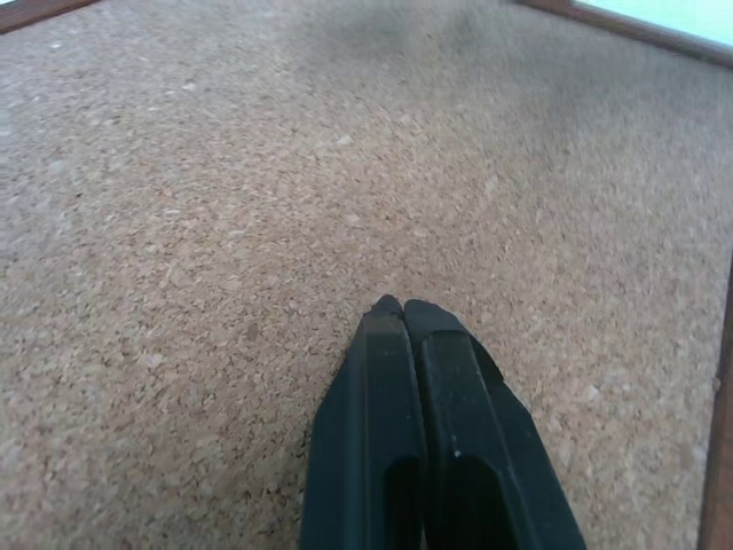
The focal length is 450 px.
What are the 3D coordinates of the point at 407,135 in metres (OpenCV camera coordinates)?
(0.014, -0.048, 0.153)

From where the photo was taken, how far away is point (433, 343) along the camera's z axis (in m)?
0.075

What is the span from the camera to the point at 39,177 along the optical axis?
127 mm

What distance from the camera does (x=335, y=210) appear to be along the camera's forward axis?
0.422ft

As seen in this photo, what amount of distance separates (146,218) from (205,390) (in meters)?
0.054

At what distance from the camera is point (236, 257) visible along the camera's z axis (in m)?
0.116

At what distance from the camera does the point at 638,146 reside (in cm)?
16.1

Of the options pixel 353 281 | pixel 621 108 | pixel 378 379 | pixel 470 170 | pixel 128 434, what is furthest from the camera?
pixel 621 108

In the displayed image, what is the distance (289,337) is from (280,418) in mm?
19

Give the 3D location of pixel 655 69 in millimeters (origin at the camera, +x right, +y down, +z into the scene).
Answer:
(129, -93, 198)

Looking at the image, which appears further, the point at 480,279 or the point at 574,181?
the point at 574,181

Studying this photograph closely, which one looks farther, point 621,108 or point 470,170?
point 621,108

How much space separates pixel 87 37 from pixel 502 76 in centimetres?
16.6

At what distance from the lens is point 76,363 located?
3.73 inches

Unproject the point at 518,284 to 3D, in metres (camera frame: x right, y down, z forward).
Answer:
(0.039, 0.002, 0.118)

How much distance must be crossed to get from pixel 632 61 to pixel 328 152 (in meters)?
0.156

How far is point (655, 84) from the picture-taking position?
0.622ft

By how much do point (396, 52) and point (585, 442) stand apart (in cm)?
16.3

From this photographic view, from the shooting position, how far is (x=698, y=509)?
8.7 cm

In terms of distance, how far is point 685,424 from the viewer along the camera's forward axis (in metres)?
0.098

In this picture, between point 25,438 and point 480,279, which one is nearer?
point 25,438

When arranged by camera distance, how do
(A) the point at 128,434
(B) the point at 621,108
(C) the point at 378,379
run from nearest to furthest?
(C) the point at 378,379, (A) the point at 128,434, (B) the point at 621,108

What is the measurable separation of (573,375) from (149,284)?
0.102m
